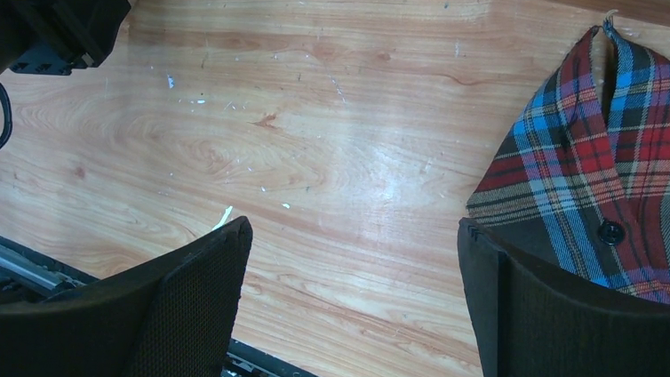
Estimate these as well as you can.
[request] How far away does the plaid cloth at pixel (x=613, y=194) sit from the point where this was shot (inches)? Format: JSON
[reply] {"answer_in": 8.1}
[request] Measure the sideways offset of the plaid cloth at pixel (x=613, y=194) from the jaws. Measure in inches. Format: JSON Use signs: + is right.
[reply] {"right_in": 5.4}
